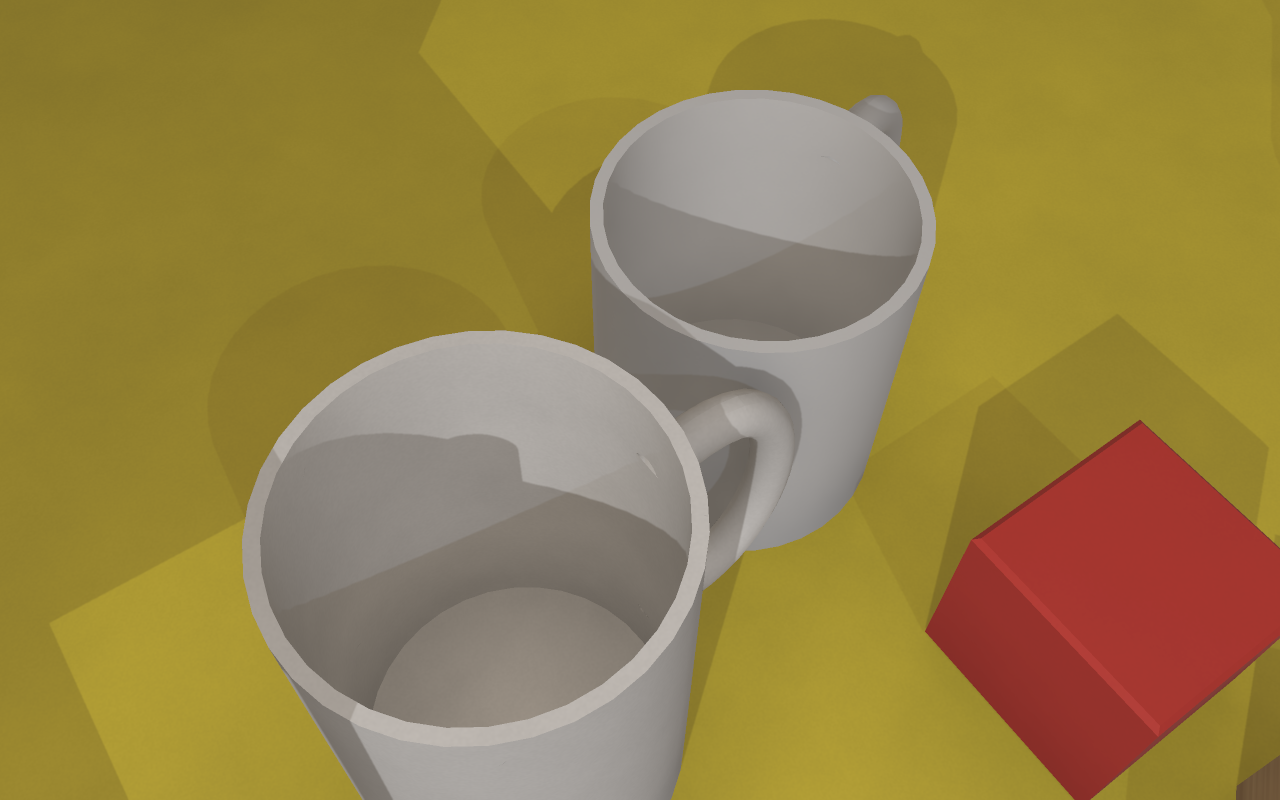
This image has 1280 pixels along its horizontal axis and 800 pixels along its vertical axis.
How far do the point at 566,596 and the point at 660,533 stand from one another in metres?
0.07

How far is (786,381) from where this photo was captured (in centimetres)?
27.0

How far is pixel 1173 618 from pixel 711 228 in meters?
0.15

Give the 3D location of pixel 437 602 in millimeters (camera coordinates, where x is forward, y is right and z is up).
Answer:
(318, -51, -51)

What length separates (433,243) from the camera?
0.40 meters

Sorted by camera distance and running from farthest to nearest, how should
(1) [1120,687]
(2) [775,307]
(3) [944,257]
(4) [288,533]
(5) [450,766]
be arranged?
(3) [944,257], (2) [775,307], (1) [1120,687], (4) [288,533], (5) [450,766]

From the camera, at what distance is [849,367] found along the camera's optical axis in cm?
27.4

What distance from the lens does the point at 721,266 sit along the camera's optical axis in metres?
0.35

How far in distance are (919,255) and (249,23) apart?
0.925ft

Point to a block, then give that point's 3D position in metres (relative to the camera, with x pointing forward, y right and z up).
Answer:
(1110, 608), at (0.271, 0.100, -0.044)

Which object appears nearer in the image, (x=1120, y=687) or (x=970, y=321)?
(x=1120, y=687)

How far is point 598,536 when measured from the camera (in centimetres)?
29.2

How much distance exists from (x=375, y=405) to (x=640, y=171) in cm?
9.8

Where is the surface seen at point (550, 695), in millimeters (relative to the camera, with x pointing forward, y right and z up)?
(312, -22, -72)

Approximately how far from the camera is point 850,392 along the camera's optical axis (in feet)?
0.93

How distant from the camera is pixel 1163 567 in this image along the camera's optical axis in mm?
277

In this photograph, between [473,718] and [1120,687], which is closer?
[1120,687]

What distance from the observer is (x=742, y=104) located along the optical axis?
0.30 meters
